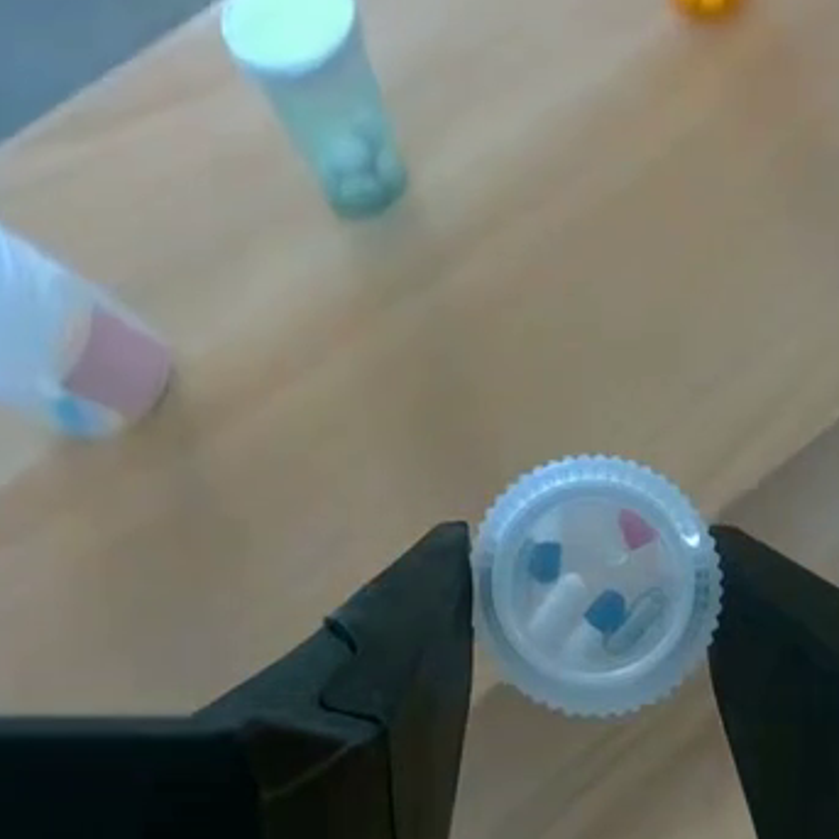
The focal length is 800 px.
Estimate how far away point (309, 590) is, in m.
0.178
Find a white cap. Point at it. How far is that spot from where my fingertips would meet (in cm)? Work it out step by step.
Where the fingertips would meet: pixel (602, 565), depth ≈ 11.0 cm
White cap: pixel (287, 20), depth ≈ 14.9 cm
Ahead = object depth - fingertip depth = 14.9 - 11.0 = 3.9 cm
Right of the fingertips ≈ -5.6 cm
Down from the fingertips ≈ -9.6 cm
Total distance = √(ahead² + right² + down²) = √(3.9² + (-5.6)² + (-9.6)²) = 11.8 cm
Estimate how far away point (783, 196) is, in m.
0.198
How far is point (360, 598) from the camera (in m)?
0.080
